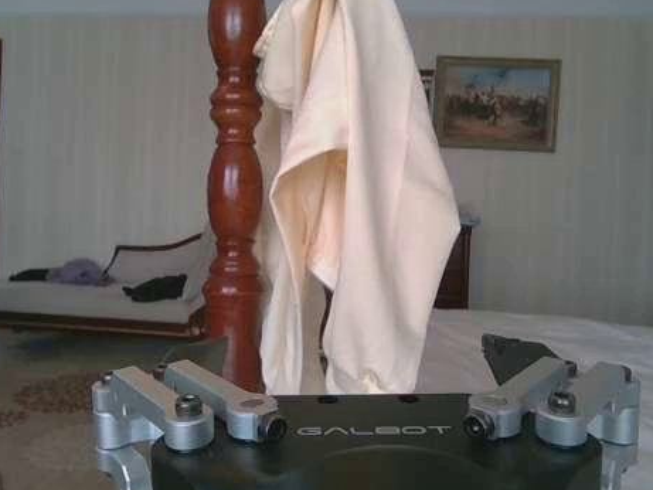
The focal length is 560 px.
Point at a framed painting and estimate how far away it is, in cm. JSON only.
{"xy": [496, 104], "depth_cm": 374.8}
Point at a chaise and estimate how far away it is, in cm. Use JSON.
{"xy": [51, 306], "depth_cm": 325.7}
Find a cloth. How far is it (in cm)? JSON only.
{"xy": [80, 271], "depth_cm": 366.8}
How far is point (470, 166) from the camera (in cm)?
378.3
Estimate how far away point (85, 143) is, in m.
4.020
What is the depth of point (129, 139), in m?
3.989
